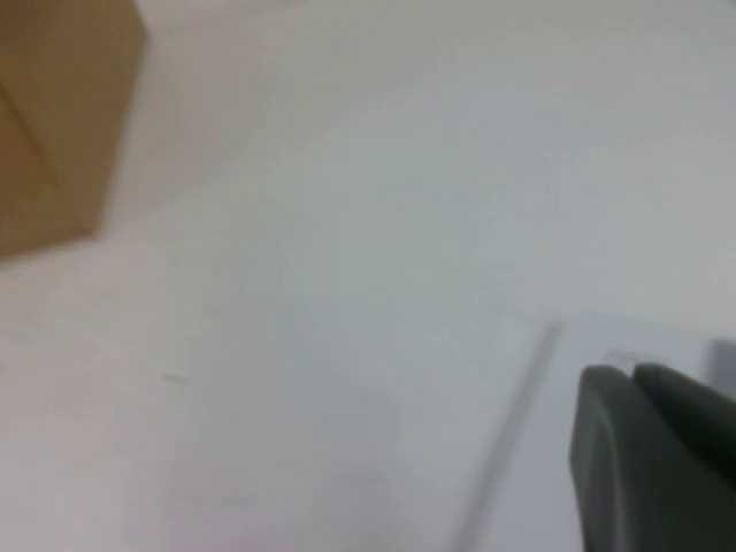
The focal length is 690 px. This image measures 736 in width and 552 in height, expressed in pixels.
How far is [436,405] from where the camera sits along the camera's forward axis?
0.292 metres

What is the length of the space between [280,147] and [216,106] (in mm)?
107

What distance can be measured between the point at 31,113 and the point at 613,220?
325mm

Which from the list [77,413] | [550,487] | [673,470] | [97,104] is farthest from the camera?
[97,104]

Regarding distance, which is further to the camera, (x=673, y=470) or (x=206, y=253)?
(x=206, y=253)

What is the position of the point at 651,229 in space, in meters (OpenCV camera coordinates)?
(0.142, -0.026, 0.340)

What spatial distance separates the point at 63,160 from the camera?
1.414 ft

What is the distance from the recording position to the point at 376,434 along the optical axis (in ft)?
0.950

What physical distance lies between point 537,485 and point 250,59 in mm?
494

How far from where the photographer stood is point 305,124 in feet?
1.677

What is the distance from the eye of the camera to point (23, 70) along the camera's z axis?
39.9 centimetres

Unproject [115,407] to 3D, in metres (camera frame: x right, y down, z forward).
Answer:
(-0.119, 0.061, 0.342)

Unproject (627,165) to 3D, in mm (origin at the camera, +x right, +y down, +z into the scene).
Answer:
(147, -65, 383)

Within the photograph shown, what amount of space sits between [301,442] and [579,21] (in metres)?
0.404

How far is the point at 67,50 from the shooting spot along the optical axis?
0.472 meters

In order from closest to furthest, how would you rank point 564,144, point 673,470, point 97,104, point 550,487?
point 673,470 → point 550,487 → point 564,144 → point 97,104

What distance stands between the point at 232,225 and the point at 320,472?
0.650ft

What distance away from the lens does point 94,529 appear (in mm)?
292

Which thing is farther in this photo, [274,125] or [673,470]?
[274,125]

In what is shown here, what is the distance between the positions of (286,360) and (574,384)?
0.436 feet

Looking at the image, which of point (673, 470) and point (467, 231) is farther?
point (467, 231)

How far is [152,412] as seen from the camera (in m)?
0.333

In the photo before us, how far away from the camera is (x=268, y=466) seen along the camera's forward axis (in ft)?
0.959
